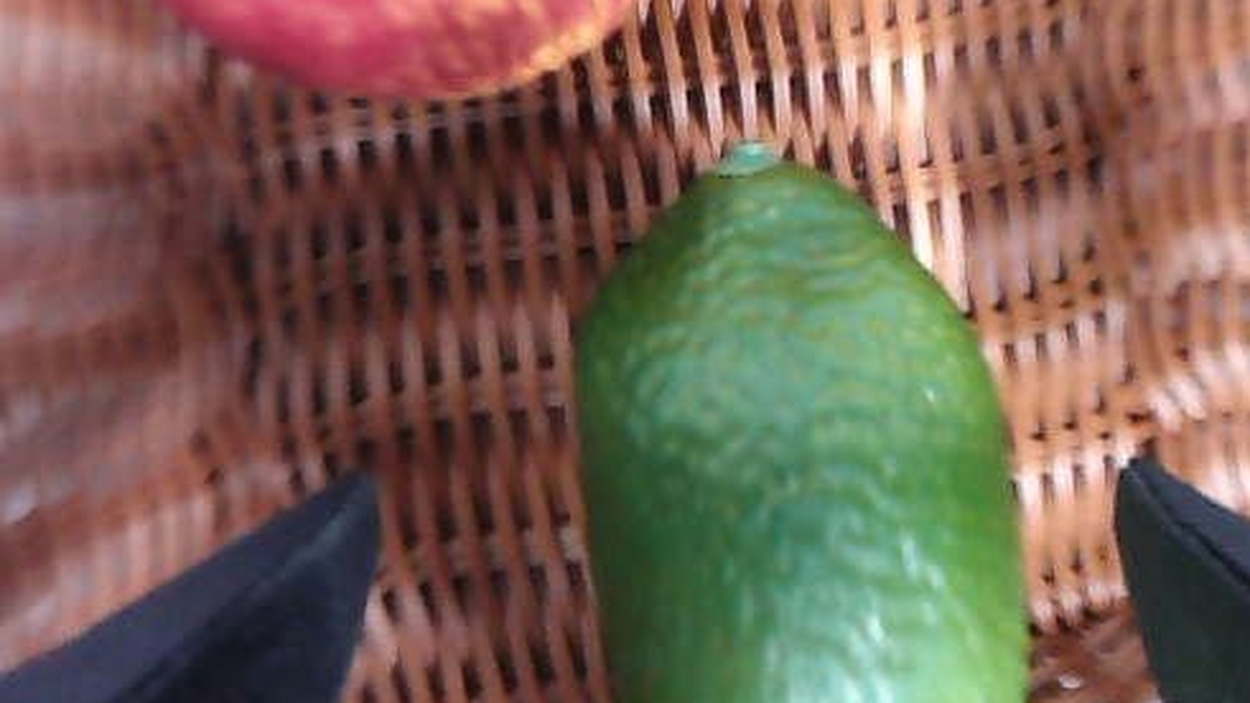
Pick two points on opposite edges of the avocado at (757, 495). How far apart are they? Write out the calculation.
Physical span ≈ 4.9 cm
Edge pixels: (586, 515), (1011, 467)
Span in pixels = √((1011 - 586)² + (515 - 467)²) = 428 px
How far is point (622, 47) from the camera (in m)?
0.17
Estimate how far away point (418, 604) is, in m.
0.17
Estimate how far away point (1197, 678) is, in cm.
10.3
